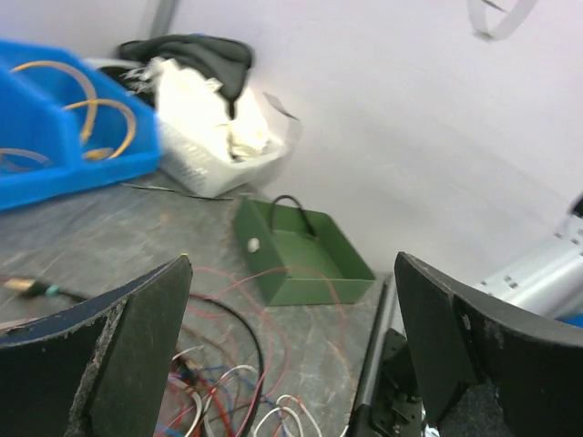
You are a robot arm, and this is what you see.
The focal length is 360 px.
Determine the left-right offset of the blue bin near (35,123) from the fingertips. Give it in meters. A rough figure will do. left by 0.32 meters
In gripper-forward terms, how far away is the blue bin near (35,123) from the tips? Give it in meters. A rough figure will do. 0.29 meters
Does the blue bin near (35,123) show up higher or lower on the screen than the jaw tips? higher
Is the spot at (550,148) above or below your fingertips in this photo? above
